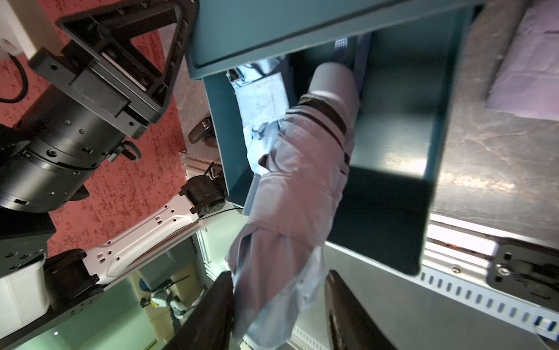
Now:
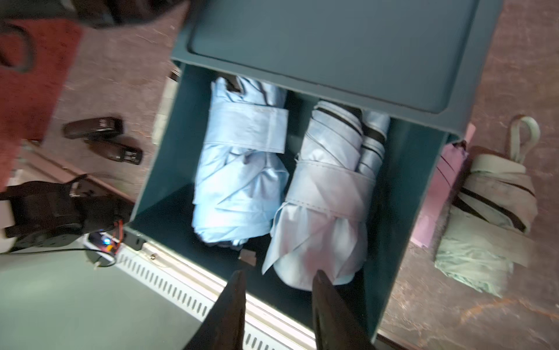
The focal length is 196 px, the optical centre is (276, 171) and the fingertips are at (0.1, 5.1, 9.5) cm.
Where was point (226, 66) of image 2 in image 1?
[221, 65]
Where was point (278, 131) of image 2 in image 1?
[278, 98]
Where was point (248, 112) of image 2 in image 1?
[251, 91]
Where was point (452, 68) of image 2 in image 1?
out of view
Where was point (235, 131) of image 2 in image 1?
[250, 111]
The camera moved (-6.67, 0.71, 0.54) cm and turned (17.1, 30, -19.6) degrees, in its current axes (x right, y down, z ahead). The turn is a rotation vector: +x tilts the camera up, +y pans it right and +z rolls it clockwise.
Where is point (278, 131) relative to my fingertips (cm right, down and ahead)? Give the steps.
In image 1: (278, 98)
Lens distortion: small
With the camera's turn undone = (278, 98) rotated by (-17.1, -30, 19.6) degrees = (188, 142)
Parallax in x = 188 − 278 = -90 px
Pixels from centre = 188 − 276 = -88 px
Depth = (focal length × move right − pixels from centre × move ahead) ÷ parallax = (196 × (-6.67) − (-88) × 0.54) ÷ (-90) = (-1307.32 − (-47.52)) ÷ (-90) = -1259.8 ÷ (-90) = 14.0 cm
Right of the camera ≈ 0.2 cm
Down from the camera ≈ -2.6 cm
From the fingertips = (right, down, depth) − fingertips = (0.2, -2.6, 14.0) − (0.1, 5.1, 9.5) = (0.1, -7.7, 4.5) cm
Is that point where the fingertips would close? no
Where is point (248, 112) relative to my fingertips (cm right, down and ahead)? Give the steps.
In image 1: (251, 91)
Lens distortion: small
With the camera's turn undone = (251, 91) rotated by (-17.1, -30, 19.6) degrees = (161, 122)
Parallax in x = 161 − 248 = -87 px
Pixels from centre = 161 − 276 = -115 px
Depth = (focal length × move right − pixels from centre × move ahead) ÷ parallax = (196 × (-6.67) − (-115) × 0.54) ÷ (-87) = (-1307.32 − (-62.1)) ÷ (-87) = -1245.22 ÷ (-87) = 14.3 cm
Right of the camera ≈ -2.1 cm
Down from the camera ≈ -4.0 cm
From the fingertips = (right, down, depth) − fingertips = (-2.1, -4.0, 14.3) − (0.1, 5.1, 9.5) = (-2.2, -9.1, 4.8) cm
Is that point where the fingertips would close? no
